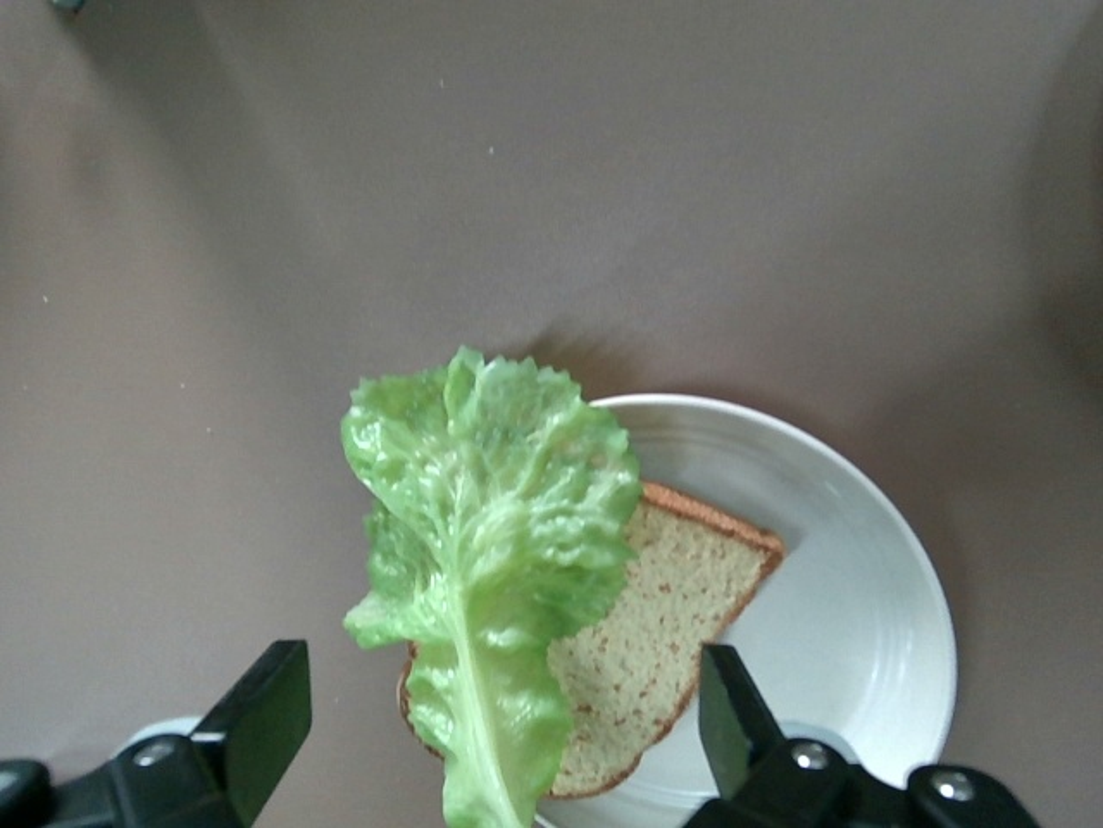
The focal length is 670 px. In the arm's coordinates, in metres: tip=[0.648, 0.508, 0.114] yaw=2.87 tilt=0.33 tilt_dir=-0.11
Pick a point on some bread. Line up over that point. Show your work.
Bread: at (641, 642)
Spot straight below the gripper: (582, 564)
Error right in the picture ≈ 0.015 m
Error up in the picture ≈ -0.039 m
Picture right, in the arm's axes = (cos(yaw), sin(yaw)) = (cos(2.87), sin(2.87)) = (-0.963, 0.268)
Picture up, in the arm's axes = (-sin(yaw), cos(yaw)) = (-0.268, -0.963)
Move = error right × picture right + error up × picture up = 0.015 × (-0.963, 0.268) + (-0.039) × (-0.268, -0.963) = (-0.004, 0.042) m
New position = tip + move = (0.648, 0.508) + (-0.004, 0.042) = (0.644, 0.550) m
Distance to move = √((-0.004)² + 0.042²) = 0.042 m
Already lined up (within 0.02 m)? 0.042 ≥ 0.02, so no
